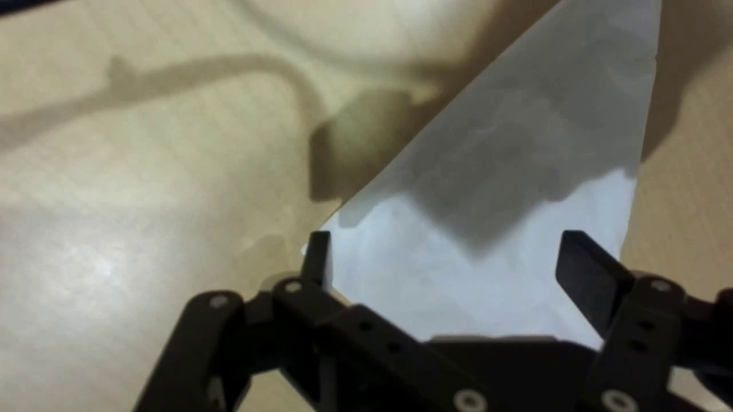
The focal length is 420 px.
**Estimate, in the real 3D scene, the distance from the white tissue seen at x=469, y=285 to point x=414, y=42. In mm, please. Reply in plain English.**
About 121 millimeters, straight-line.

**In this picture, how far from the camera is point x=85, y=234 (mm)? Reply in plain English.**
The depth is 174 millimeters.

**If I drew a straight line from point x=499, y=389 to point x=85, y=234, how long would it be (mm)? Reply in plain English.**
172 millimeters

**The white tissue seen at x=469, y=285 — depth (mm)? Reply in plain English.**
215 millimeters.

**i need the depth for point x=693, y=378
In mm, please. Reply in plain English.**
The camera is 264 millimeters from point x=693, y=378.

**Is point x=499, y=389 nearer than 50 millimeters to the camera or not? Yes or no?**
no

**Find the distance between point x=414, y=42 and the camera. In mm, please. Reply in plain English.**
Looks like 180 millimeters.

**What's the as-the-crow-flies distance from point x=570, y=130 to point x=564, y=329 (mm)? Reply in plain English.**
Roughly 107 millimeters in a straight line.

